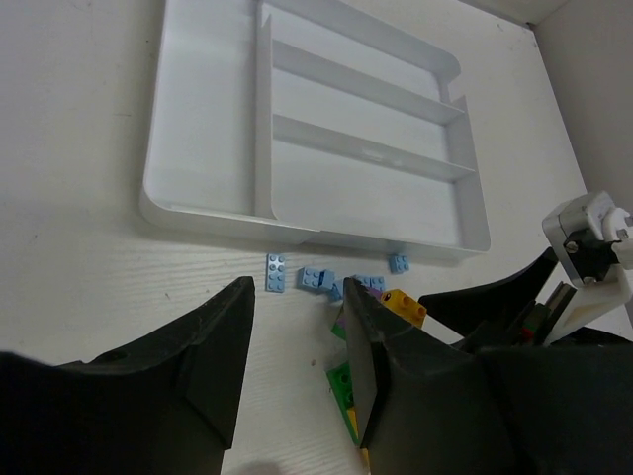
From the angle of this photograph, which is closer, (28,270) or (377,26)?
(28,270)

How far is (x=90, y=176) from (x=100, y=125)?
0.043 metres

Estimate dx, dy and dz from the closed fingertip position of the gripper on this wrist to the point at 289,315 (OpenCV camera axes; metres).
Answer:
(-0.019, 0.045, 0.177)

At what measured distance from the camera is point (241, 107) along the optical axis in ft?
1.164

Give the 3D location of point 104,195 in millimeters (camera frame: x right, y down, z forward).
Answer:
(-156, -35, 280)

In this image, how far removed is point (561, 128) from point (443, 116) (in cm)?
33.1

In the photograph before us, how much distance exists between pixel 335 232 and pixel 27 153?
0.751 feet

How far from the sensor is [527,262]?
511mm

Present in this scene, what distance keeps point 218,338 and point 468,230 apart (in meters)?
0.409

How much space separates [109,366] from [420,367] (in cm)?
5.2

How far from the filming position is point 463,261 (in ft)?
1.476

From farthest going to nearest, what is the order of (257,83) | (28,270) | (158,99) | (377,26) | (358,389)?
(377,26) → (257,83) → (158,99) → (28,270) → (358,389)

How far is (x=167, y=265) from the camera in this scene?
28.9cm

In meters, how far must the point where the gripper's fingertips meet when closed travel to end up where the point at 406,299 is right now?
0.162

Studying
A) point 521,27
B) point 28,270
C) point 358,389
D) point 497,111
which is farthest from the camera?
point 521,27

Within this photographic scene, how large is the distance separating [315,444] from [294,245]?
0.539ft

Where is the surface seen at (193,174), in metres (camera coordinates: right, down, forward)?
(-0.102, -0.056, 0.316)

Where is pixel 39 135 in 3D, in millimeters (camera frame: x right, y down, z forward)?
(-197, -76, 270)

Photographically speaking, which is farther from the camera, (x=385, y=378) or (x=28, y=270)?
(x=28, y=270)

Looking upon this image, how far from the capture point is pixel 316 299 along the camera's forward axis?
0.343m

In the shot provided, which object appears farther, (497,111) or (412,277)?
(497,111)

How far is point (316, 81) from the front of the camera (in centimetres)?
40.5

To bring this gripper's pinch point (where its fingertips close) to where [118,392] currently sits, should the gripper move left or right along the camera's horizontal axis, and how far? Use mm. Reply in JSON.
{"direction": "left", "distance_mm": 19}

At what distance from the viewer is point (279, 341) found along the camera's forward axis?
0.316 meters

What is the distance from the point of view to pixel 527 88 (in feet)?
2.113

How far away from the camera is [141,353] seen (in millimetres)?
76

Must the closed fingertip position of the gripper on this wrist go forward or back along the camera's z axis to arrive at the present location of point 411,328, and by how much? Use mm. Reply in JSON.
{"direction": "back", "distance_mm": 54}
